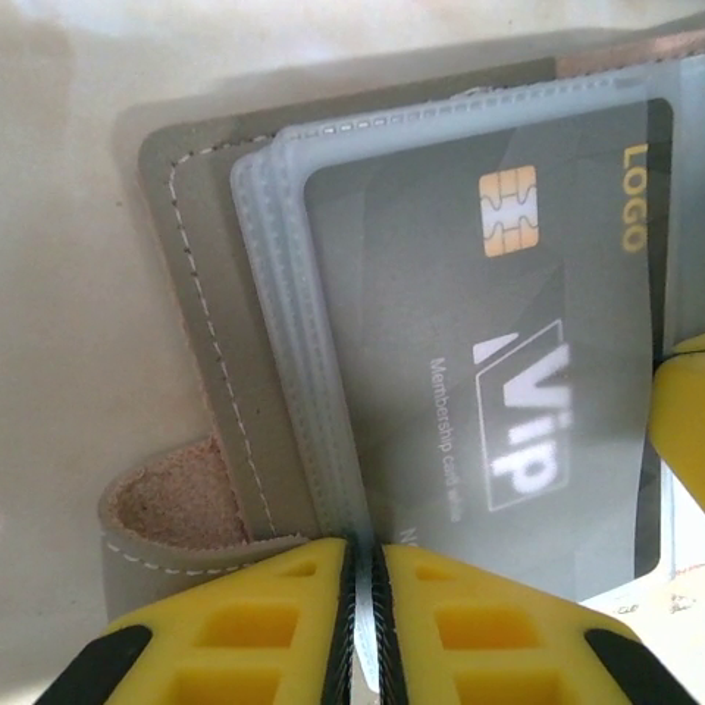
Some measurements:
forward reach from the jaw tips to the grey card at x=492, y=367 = 12 millimeters
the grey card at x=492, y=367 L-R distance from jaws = right by 19 millimeters
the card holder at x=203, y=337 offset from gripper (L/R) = left by 23 millimeters
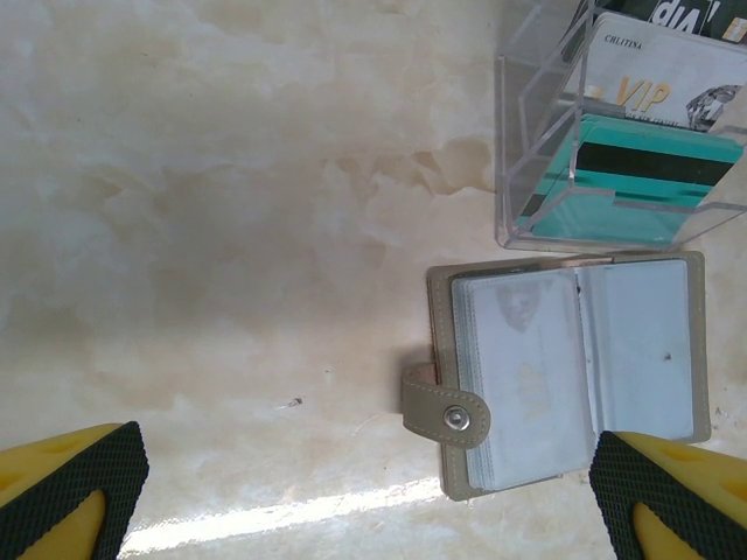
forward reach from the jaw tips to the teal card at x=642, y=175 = 131 millimeters
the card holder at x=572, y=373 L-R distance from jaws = right by 97 millimeters
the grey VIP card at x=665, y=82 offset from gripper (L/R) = right by 125 millimeters
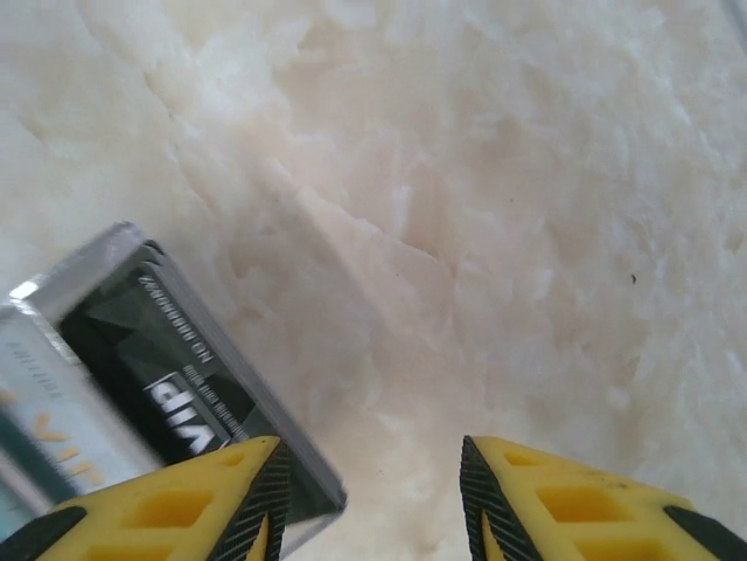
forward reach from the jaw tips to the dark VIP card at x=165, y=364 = 36 millimeters
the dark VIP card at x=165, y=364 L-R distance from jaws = left by 58 millimeters
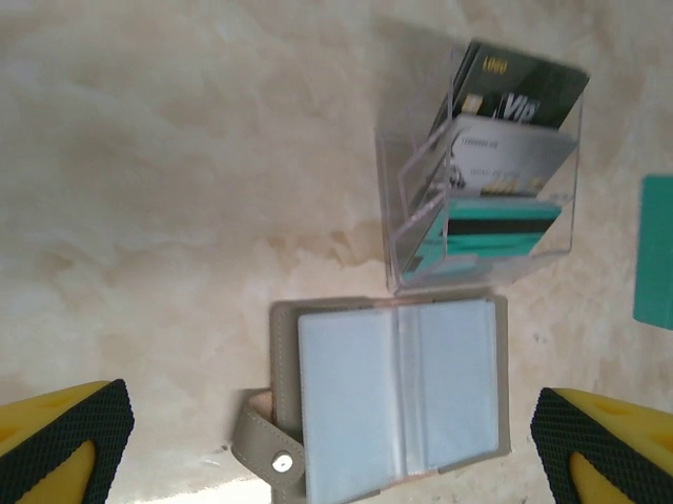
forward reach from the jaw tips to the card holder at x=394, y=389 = 102 millimeters
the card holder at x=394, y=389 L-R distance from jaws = right by 34 millimeters
